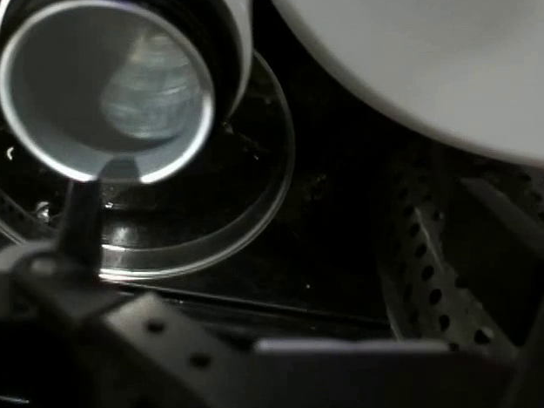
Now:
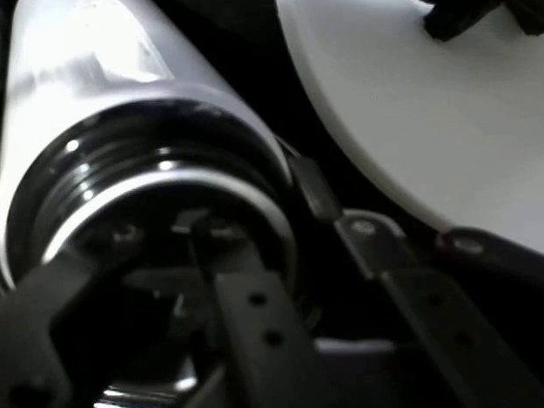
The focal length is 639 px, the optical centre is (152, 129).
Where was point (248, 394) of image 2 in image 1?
on the gripper
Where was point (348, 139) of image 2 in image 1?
[290, 14]
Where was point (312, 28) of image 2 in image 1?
out of view
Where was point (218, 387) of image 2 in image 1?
on the gripper
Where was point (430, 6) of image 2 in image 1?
out of view
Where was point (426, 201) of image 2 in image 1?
[362, 79]
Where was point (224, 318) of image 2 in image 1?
on the gripper
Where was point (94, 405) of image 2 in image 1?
on the gripper
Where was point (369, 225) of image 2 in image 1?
on the gripper
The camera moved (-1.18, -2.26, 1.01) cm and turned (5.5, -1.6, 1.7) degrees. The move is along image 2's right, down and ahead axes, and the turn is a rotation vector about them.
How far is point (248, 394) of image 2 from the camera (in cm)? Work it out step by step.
Match in image 1: it moves with the camera, so can't triangulate
Depth by eye: about 7.8 cm
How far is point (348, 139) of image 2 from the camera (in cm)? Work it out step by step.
Match in image 1: (290, 14)
Lens distortion: small
With the camera's turn undone = (290, 14) rotated by (-5.5, 1.6, -1.7) degrees = (304, 72)
Parallax in y = 72 - 139 = -67 px
Pixels from centre = 72 - 129 = -57 px
Depth = (focal length * move down - pixels from centre * move ahead) / parallax = (639 * (-2.26) - (-57) * 1.01) / (-67) = (-1444.14 - (-57.57)) / (-67) = -1386.57 / (-67) = 20.7 cm
